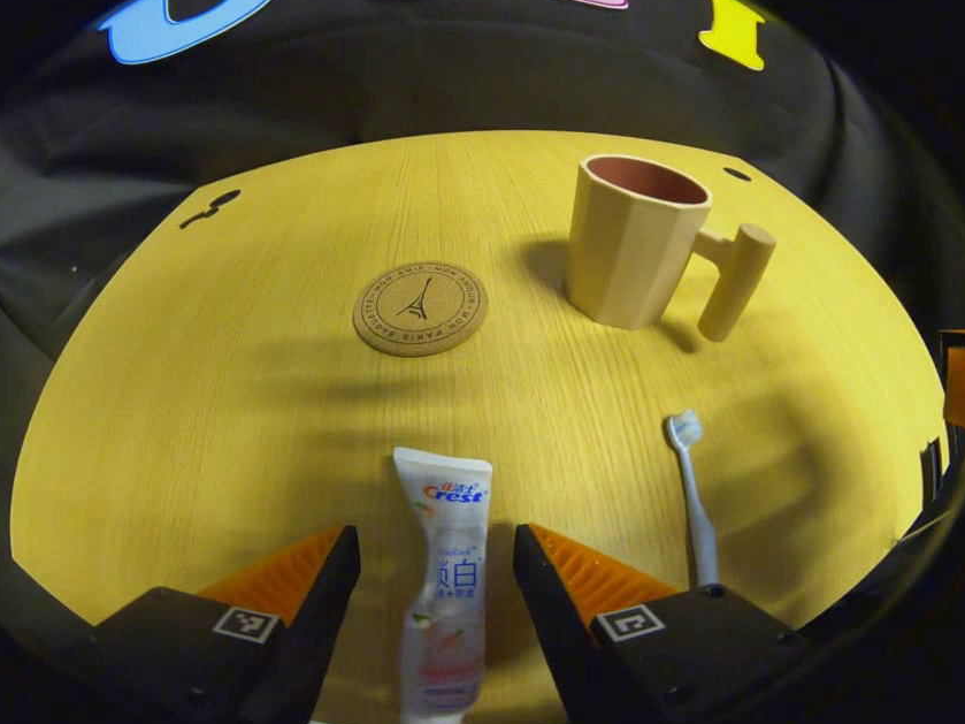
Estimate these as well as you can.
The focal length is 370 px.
Query: When the wrist drifts right in the image from above the white toothpaste tube at pixel (444, 484), is it going toward or away from the beige cup at pixel (644, 204)?
Result: Toward.
Query: Suppose the picture is mirrored top-to-bottom. Is the white toothpaste tube at pixel (444, 484) then to the right or left of the toothbrush at pixel (684, 426)?
Result: Left.
Query: Sharing only one half of the picture, left or right, which half would mostly show the beige cup at pixel (644, 204)?
Result: Right.
